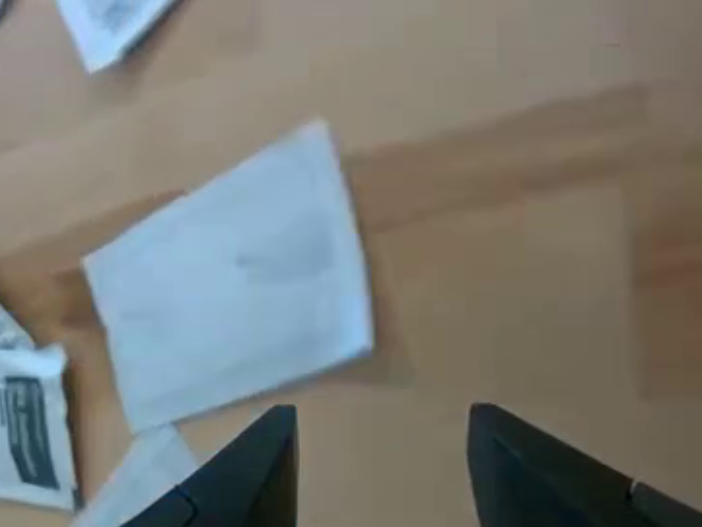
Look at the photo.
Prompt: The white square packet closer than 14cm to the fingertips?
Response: yep

